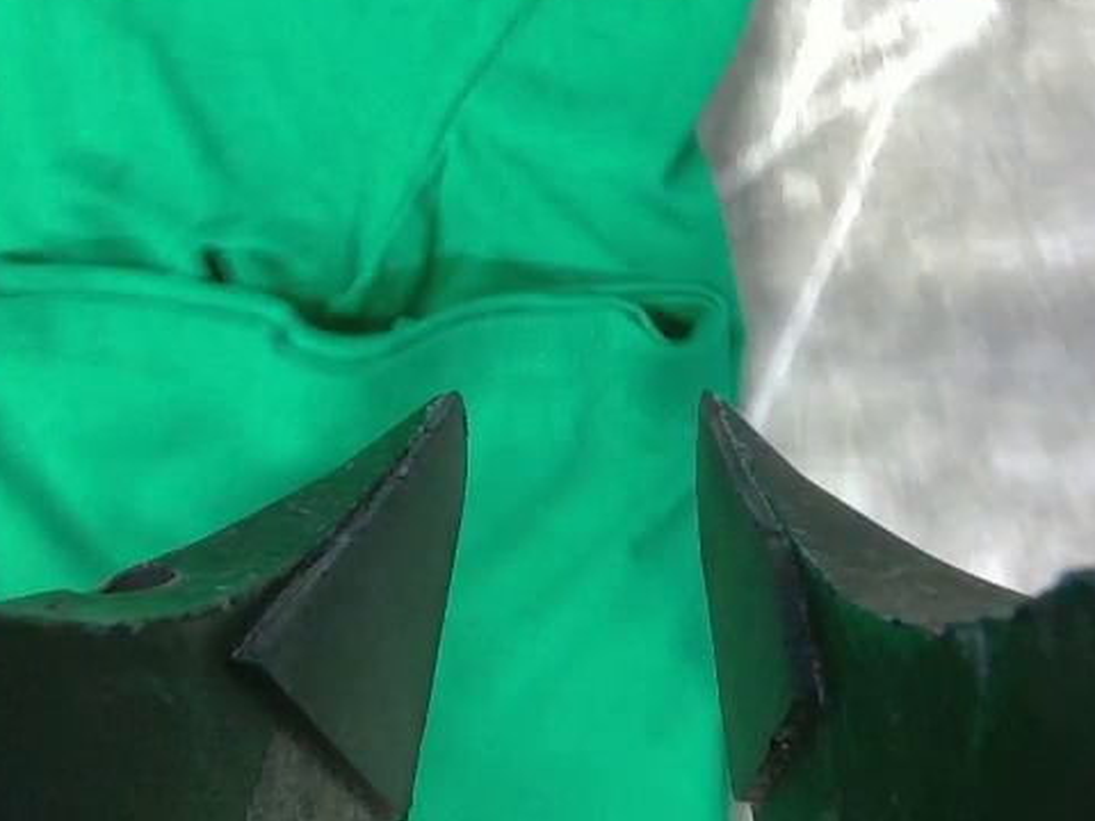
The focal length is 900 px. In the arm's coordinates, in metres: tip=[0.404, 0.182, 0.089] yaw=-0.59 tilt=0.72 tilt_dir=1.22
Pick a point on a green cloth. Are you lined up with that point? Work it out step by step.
Green cloth: at (288, 83)
Spot straight below the gripper: (647, 336)
Offset right in the image: about -0.091 m
Offset up in the image: about 0.060 m
Image right, in the arm's axes = (cos(yaw), sin(yaw)) = (cos(-0.59), sin(-0.59)) = (0.831, -0.556)
Image up, in the arm's axes = (-sin(yaw), cos(yaw)) = (0.556, 0.831)
Move = offset right * image right + offset up * image up = -0.091 * (0.831, -0.556) + 0.060 * (0.556, 0.831) = (-0.042, 0.100) m
Goal = tip + move = (0.404, 0.182) + (-0.042, 0.100) = (0.362, 0.282) m
Length of the move = sqrt((-0.042)^2 + 0.100^2) = 0.108 m
Lined up (within 0.02 m)? 0.108 >= 0.02, so no
